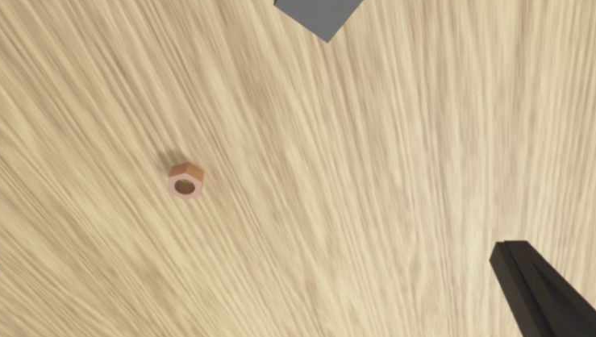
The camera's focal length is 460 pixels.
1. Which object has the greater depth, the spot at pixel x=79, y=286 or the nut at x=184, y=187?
The spot at pixel x=79, y=286
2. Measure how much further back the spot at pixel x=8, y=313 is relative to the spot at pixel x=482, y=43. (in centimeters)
Around 18.8 centimeters
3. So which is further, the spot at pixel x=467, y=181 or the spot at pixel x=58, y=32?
The spot at pixel x=467, y=181
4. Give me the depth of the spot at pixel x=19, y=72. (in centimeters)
Around 31.1 centimeters
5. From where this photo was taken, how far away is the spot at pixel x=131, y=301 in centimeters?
Around 48.1 centimeters
